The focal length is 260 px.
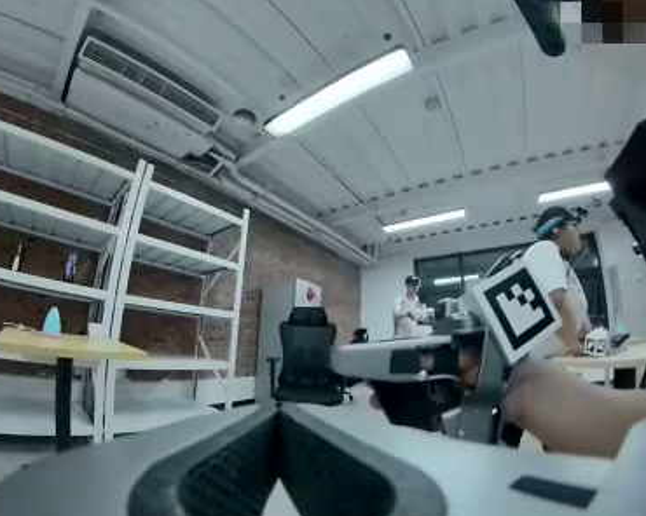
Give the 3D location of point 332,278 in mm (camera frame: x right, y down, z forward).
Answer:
(178, 363, 4781)

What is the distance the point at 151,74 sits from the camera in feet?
5.012

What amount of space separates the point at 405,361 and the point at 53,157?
218.3 cm

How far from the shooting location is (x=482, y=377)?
0.168 m

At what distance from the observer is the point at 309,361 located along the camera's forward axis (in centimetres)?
216.5

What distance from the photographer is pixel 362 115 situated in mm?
2417

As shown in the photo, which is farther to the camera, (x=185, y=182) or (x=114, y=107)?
(x=185, y=182)

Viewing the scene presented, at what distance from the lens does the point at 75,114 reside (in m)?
1.505

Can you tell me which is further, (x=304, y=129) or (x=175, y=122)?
(x=304, y=129)

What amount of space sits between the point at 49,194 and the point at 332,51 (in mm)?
2478

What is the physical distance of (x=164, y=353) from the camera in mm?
2046

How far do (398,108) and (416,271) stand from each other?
3.728 m

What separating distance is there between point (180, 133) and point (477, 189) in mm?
3441

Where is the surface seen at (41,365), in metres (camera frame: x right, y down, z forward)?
(-2.053, 0.779, 1.187)

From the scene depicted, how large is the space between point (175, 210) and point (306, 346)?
1646mm

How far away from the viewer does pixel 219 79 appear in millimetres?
1803

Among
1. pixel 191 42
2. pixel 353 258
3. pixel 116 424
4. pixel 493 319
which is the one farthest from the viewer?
pixel 353 258

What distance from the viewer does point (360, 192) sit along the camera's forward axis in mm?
3745

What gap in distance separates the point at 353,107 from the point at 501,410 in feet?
8.624

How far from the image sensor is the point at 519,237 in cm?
439.5

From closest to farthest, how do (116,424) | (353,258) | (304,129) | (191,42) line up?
1. (116,424)
2. (191,42)
3. (304,129)
4. (353,258)

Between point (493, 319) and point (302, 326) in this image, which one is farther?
point (302, 326)

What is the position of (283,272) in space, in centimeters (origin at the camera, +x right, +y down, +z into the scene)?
(-54.8, 20.7, 365.5)
